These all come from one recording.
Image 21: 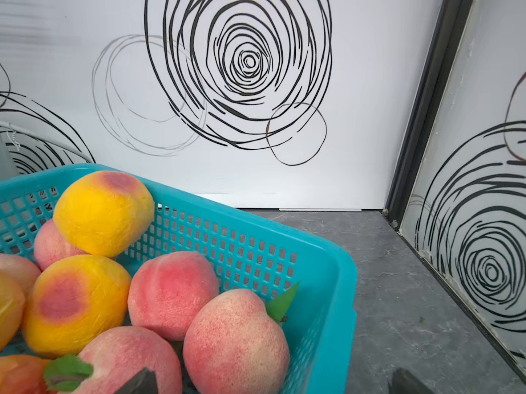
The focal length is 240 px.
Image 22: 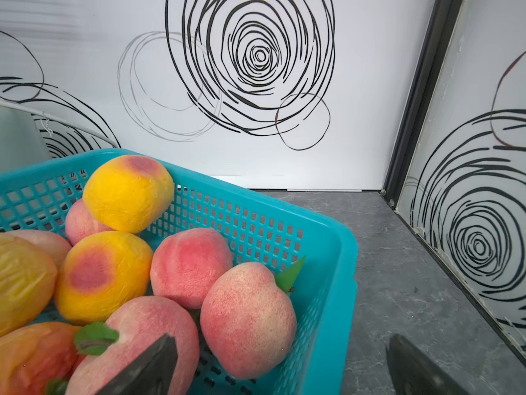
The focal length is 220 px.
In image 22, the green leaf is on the left.
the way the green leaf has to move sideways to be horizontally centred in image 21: right.
